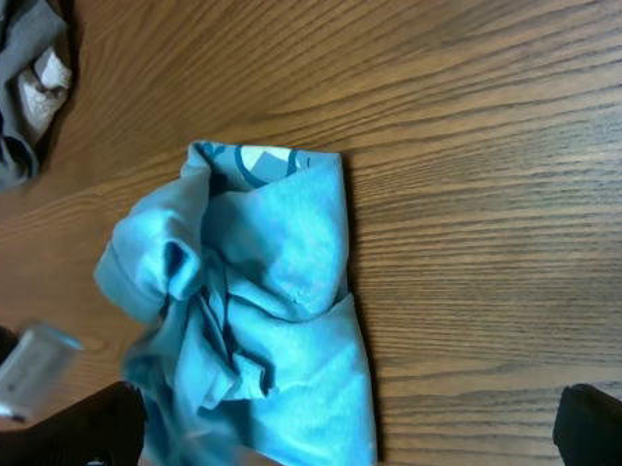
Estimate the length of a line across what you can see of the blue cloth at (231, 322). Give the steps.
Physical size ≈ 20.7 cm
Edges: (207, 142), (248, 446)
Apparent size = √((248 - 207)² + (446 - 142)²) = 307 px
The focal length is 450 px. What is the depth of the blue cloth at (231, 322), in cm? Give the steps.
Depth = focal length × physical size / apparent size = 450 × 20.7 / 307 = 30.3 cm
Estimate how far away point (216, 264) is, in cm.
28.5
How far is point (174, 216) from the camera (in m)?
0.243
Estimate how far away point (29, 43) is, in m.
0.398
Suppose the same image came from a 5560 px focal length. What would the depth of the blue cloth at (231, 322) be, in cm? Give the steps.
Depth = focal length × physical size / apparent size = 5560 × 20.7 / 307 = 374.9 cm
